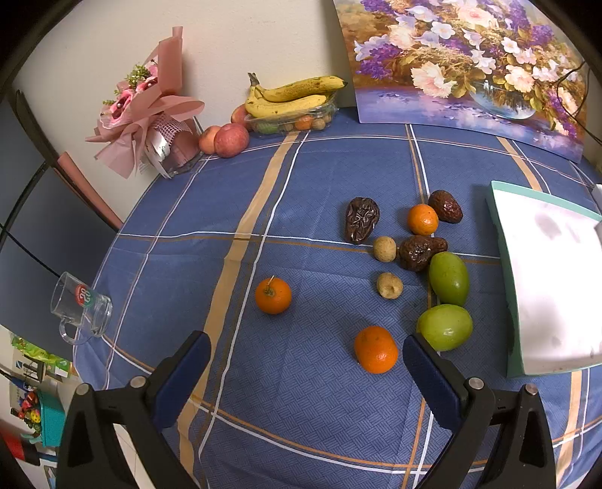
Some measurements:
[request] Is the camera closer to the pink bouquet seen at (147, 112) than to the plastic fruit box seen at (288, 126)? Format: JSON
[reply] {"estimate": true}
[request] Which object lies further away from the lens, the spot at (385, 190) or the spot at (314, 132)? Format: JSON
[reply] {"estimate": "spot at (314, 132)"}
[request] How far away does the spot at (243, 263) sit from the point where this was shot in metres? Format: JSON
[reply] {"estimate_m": 0.270}
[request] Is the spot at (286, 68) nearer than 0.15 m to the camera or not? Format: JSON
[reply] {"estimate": false}
